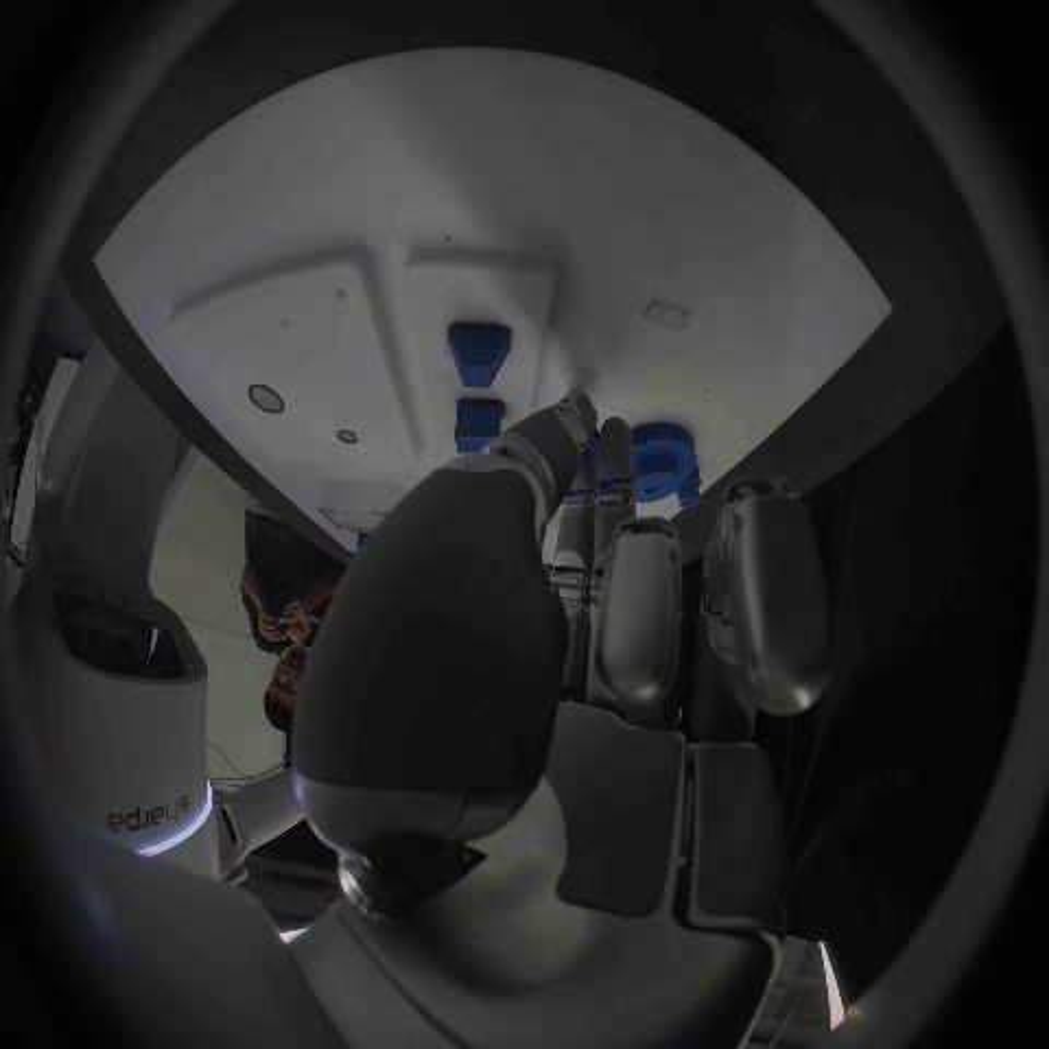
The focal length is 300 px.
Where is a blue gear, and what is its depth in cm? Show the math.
Pixel: (665, 453)
Endpoints: (662, 422), (668, 494)
Apparent span = √((668 - 662)² + (494 - 422)²) = 72 px
Physical span ≈ 4.0 cm
Depth = focal length · physical span / apparent span = 300 · 4.0 / 72 = 16.7 cm
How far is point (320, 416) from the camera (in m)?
0.136
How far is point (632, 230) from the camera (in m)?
0.076
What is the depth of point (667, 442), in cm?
15.4
